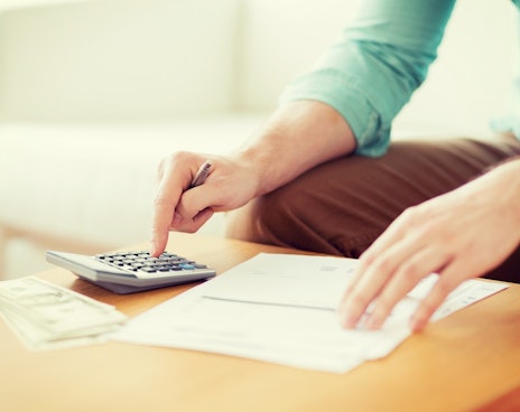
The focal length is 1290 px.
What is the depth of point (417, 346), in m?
0.94
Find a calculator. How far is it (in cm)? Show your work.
Position in the image: (131, 269)
Endpoints: (46, 258), (214, 273)
Apparent span = sqrt((214 - 46)**2 + (273 - 258)**2) = 169 px
Actual span ~ 14.0 cm
Distance = focal length * actual span / apparent span = 1290 * 14.0 / 169 = 106.9 cm
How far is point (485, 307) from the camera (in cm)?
101.8
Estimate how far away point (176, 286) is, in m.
1.08
